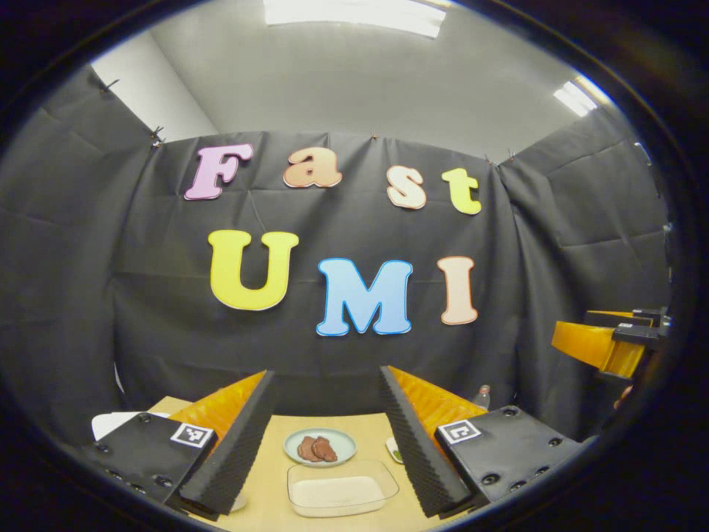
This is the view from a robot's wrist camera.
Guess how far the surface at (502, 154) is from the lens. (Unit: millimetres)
2325 millimetres
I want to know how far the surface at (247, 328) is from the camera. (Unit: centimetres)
78.5 centimetres
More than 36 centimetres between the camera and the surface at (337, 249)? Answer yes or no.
yes
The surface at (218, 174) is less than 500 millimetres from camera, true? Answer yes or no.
no
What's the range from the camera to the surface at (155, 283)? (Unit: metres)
0.721 metres
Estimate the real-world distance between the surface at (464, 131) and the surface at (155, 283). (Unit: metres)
3.222 metres
